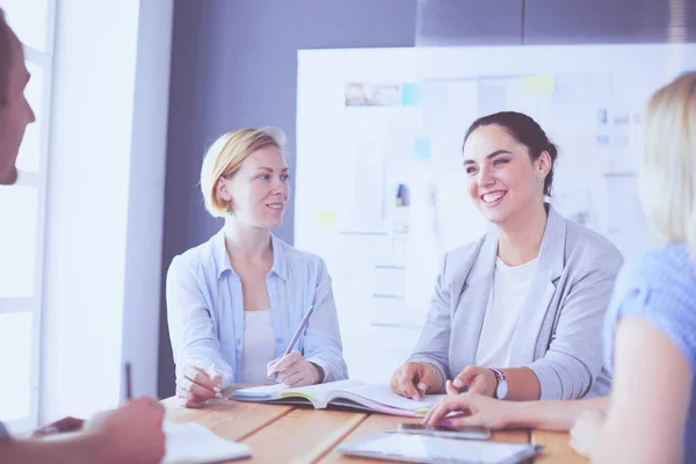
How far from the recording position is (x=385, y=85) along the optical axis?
328 cm

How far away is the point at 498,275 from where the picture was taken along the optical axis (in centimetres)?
209

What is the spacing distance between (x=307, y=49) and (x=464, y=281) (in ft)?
5.60

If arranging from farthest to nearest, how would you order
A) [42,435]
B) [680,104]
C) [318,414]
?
[318,414] > [42,435] > [680,104]

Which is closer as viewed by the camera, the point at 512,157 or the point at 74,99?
the point at 512,157

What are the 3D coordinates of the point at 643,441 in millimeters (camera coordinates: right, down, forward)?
(301, 214, 772)

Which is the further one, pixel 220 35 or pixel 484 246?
pixel 220 35

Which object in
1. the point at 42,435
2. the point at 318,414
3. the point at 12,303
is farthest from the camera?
the point at 12,303

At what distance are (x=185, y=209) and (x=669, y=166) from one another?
113 inches

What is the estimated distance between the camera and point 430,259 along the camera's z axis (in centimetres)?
319

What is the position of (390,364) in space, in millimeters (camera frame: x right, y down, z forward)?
(179, 563, 3209)

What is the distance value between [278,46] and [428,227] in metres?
1.09

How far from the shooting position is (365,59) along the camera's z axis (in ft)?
10.9

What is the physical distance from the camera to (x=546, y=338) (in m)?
1.88

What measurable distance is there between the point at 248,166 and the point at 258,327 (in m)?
0.56

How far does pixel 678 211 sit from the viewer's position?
0.87m

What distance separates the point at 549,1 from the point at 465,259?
1.59 m

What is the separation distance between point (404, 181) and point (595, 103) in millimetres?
837

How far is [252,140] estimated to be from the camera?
2533mm

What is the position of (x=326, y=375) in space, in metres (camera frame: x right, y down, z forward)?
(-0.06, 0.38, 2.01)

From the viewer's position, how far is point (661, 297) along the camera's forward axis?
814 millimetres

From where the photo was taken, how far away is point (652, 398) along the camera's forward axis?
30.3 inches

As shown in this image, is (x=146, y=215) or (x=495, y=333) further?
(x=146, y=215)
